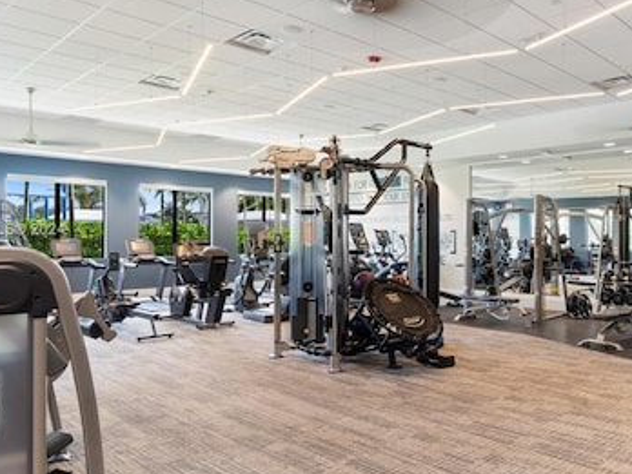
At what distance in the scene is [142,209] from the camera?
14.2m

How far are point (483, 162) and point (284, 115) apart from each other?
13.7 feet

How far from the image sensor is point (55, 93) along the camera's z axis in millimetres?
9448

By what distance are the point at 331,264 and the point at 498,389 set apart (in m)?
2.00

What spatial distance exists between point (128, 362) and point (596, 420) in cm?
456

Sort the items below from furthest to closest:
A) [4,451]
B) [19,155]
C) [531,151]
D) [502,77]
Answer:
[19,155] > [531,151] > [502,77] > [4,451]

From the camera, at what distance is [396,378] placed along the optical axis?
498cm

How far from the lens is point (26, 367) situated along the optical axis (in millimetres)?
1822

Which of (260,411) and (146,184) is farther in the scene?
(146,184)

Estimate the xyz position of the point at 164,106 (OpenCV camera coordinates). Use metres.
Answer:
(-2.48, -2.22, 10.11)

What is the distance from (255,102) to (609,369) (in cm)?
678

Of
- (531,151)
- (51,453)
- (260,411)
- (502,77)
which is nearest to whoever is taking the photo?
(51,453)

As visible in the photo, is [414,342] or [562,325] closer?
[414,342]

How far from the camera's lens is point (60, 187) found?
13.2 m

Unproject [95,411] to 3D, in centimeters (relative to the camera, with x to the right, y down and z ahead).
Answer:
(-65, 53, 185)

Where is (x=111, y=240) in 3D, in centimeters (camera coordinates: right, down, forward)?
(-442, 7, 1357)

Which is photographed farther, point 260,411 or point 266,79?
point 266,79

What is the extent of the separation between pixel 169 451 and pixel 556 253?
271 inches

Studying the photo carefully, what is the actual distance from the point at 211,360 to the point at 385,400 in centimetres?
239

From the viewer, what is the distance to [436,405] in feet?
13.5

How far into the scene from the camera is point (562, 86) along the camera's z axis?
7.56 meters

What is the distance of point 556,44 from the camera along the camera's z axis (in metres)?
5.99

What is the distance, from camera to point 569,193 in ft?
60.5
